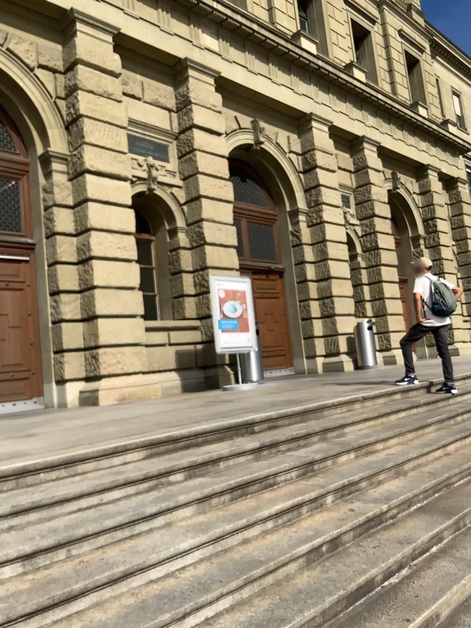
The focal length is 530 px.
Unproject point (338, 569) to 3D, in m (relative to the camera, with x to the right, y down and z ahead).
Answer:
(0.58, 1.46, 2.94)

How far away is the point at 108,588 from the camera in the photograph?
96.4 inches

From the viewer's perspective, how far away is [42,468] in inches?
130

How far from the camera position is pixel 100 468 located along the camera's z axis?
342 cm

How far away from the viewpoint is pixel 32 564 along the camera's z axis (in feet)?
8.09

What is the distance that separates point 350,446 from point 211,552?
203 centimetres

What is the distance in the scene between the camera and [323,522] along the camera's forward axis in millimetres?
3373

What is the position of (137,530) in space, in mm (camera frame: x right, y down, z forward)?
(-528, 1212, 2873)

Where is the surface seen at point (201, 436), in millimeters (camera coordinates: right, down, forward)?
(-266, 1035, 4219)

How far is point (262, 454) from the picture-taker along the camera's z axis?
4133 mm

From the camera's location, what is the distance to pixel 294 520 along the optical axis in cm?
335

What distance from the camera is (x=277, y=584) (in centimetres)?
276

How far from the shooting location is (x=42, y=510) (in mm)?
2852

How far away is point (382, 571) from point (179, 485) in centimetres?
128
